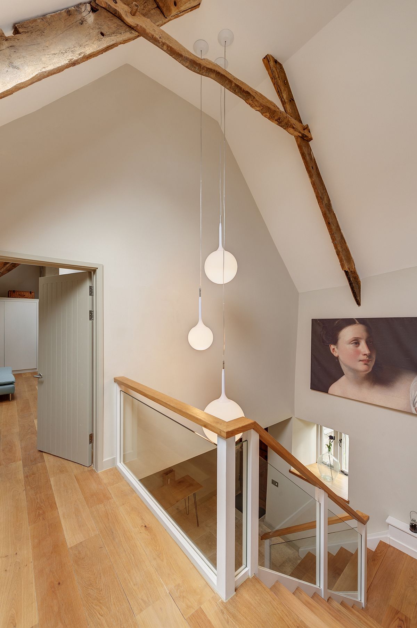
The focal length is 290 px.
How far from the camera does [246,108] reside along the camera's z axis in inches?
138

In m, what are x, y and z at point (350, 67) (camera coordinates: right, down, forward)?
(1.33, -2.30, 2.68)

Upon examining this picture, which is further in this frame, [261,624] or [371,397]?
[371,397]

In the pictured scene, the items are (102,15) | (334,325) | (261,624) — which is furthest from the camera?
(334,325)

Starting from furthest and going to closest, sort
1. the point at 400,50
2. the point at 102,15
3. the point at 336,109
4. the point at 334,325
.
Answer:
1. the point at 334,325
2. the point at 336,109
3. the point at 400,50
4. the point at 102,15

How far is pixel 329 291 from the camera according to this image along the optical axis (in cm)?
464

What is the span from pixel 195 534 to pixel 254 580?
39cm

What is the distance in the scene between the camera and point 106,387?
9.00 ft

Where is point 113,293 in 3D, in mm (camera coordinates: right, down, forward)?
(-931, -197, 2816)

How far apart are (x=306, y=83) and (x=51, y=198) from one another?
9.25 feet

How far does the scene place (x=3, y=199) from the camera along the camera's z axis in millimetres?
2193

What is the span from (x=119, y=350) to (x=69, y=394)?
26.4 inches

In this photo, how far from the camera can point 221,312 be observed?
382cm

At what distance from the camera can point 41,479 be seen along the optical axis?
250 cm

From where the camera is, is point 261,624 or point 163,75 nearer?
point 261,624

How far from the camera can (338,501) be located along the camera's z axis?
2287 millimetres

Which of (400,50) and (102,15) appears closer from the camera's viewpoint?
(102,15)

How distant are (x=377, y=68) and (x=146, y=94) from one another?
2.22 meters

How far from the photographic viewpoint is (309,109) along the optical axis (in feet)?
10.3

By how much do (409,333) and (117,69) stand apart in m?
4.44

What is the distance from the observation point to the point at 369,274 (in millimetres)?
4129

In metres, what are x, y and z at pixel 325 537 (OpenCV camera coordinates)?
(0.94, 1.79, 2.29)

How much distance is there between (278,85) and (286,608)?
415 cm
